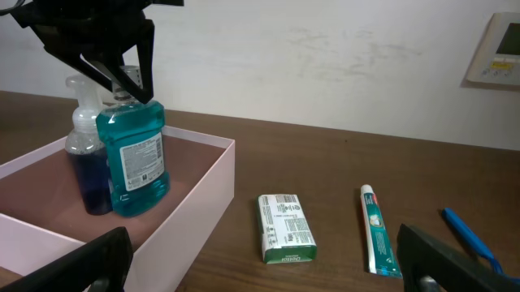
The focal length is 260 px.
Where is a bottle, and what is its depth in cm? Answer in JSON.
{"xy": [131, 122], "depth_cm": 27.7}
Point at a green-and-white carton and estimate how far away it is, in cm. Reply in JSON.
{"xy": [288, 240], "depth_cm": 28.1}
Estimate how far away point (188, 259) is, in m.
0.27
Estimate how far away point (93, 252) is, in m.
0.07
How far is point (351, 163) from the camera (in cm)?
48.6
